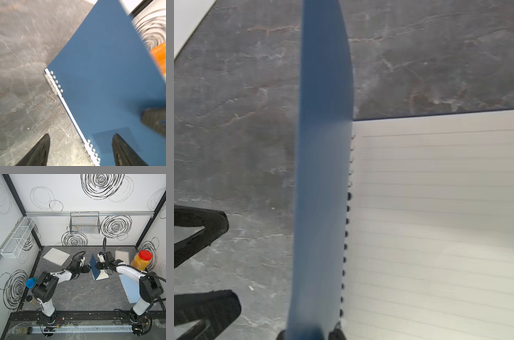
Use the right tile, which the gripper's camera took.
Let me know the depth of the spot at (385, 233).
20.2 centimetres
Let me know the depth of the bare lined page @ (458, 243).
18.8 centimetres
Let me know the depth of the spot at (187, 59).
31.2 centimetres
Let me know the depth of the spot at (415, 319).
18.4 centimetres
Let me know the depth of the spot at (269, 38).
27.8 centimetres
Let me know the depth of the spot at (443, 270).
18.6 centimetres
